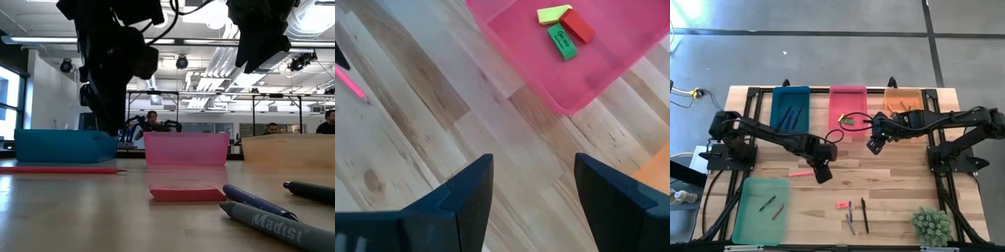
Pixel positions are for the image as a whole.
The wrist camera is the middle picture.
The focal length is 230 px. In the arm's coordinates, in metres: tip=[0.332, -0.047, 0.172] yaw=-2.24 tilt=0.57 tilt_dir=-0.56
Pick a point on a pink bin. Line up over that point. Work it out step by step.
Pink bin: pixel (618, 59)
Going straight down, the gripper lands at: (533, 167)
Gap right in the image ≈ 0.114 m
Gap up in the image ≈ 0.141 m
Image right, in the arm's axes = (cos(yaw), sin(yaw)) = (cos(-2.24), sin(-2.24)) = (-0.620, -0.784)
Image up, in the arm's axes = (-sin(yaw), cos(yaw)) = (0.784, -0.620)
Move = gap right * image right + gap up * image up = 0.114 * (-0.620, -0.784) + 0.141 * (0.784, -0.620) = (0.040, -0.177) m
New position = tip + move = (0.332, -0.047) + (0.040, -0.177) = (0.372, -0.224) m
Length of the move = sqrt(0.040^2 + (-0.177)^2) = 0.181 m
Lined up before the move (within 0.02 m)? 0.181 >= 0.02, so no
